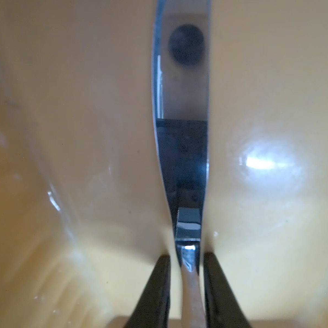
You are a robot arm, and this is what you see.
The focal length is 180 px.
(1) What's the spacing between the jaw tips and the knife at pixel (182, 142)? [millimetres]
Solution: About 66 mm
